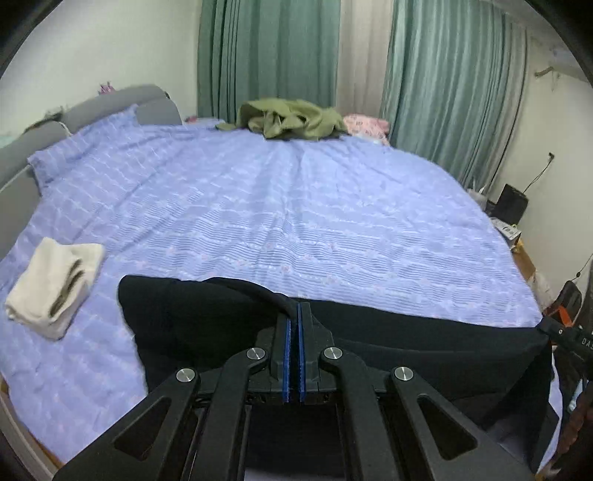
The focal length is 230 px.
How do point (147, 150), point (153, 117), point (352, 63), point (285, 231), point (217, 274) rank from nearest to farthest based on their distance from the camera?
1. point (217, 274)
2. point (285, 231)
3. point (147, 150)
4. point (153, 117)
5. point (352, 63)

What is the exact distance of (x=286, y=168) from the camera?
28.80 inches

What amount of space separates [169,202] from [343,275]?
0.48 m

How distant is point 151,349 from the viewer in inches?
4.96

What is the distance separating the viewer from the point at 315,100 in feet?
5.63

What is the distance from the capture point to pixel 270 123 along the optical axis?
107.9cm

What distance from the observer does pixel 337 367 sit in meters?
0.07

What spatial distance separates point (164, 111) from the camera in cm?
114.1

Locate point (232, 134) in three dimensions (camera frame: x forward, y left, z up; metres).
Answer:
(1.112, 0.335, 0.644)

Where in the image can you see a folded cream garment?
(52, 281)

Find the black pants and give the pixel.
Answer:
(408,344)

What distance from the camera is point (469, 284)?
43.0 cm

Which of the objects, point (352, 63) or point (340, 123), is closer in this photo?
point (340, 123)

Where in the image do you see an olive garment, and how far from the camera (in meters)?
[293,118], 0.998 meters

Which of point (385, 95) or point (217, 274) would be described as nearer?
point (217, 274)

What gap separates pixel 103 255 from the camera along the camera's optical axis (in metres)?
0.38

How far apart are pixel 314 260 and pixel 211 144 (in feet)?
2.76

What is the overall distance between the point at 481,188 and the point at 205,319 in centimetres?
275.6

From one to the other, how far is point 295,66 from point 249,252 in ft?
6.40

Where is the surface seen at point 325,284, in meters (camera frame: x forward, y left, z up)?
(0.398, -0.058, -0.059)

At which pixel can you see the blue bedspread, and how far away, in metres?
(297,207), 0.561 metres
